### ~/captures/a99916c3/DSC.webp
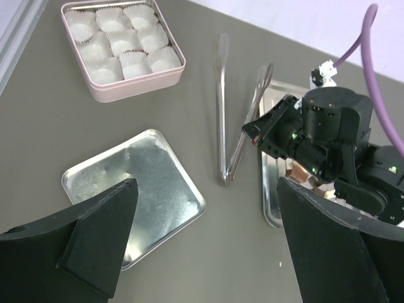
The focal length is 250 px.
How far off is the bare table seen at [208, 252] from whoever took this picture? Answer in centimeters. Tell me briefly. It's roughly 43.2 cm from the lens.
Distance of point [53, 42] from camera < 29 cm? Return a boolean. false
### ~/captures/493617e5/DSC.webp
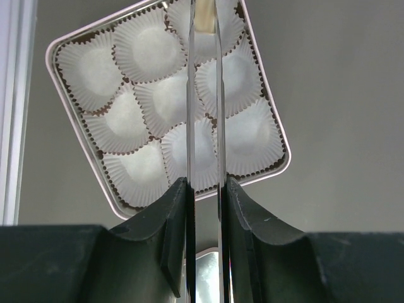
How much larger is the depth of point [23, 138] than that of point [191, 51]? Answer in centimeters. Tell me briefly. That's about 6.7 cm.
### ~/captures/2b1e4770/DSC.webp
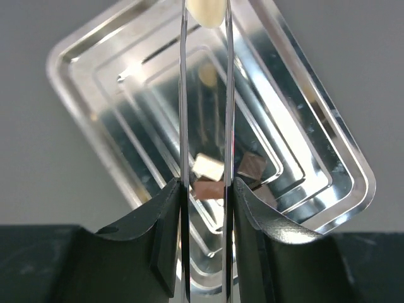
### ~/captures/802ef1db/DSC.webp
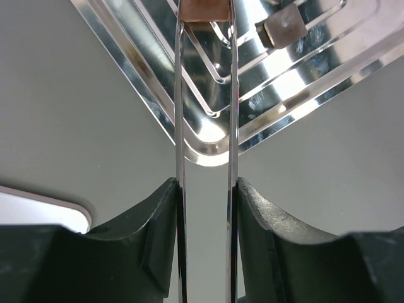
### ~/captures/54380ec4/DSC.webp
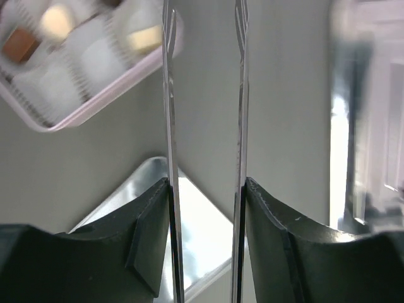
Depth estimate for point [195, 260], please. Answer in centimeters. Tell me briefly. Approximately 34.6 cm.
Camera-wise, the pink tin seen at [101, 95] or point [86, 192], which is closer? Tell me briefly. The pink tin seen at [101, 95] sits closer.
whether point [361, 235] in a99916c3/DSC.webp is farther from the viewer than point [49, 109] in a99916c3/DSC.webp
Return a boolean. false
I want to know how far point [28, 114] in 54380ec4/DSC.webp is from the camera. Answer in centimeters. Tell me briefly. It's about 25.5 cm away.
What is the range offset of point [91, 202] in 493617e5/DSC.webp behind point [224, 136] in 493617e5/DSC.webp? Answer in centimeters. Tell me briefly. 4.8 cm, approximately.
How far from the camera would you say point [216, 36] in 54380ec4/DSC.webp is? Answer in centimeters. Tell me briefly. Approximately 29.4 cm.
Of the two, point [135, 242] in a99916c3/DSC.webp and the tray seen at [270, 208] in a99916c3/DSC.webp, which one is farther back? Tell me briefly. The tray seen at [270, 208] in a99916c3/DSC.webp is the farther one.
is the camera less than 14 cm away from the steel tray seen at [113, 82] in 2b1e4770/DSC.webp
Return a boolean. false
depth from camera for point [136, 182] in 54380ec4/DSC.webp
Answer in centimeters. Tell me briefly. 32.1 cm.
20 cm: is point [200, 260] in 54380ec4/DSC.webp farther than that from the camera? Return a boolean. true
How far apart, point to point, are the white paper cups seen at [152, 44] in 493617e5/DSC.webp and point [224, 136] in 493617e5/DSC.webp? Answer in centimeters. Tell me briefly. Looks like 11.5 cm.
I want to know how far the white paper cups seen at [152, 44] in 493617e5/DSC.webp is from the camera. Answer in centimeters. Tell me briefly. The camera is 23.4 cm from the white paper cups seen at [152, 44] in 493617e5/DSC.webp.
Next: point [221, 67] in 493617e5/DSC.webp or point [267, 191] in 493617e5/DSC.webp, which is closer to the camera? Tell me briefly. Point [221, 67] in 493617e5/DSC.webp is the nearer one.
